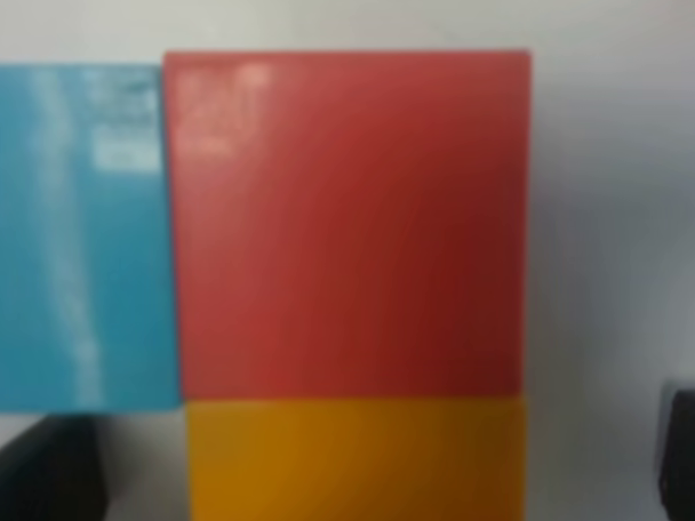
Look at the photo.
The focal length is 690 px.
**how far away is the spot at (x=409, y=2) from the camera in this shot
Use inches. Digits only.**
4.8

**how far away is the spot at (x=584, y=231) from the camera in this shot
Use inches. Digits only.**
4.9

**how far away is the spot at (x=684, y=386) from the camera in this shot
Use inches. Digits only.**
5.1

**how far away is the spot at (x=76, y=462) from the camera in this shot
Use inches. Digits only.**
4.3

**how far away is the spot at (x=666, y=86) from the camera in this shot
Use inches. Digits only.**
4.8

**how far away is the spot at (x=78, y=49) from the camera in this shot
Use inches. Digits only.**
4.8

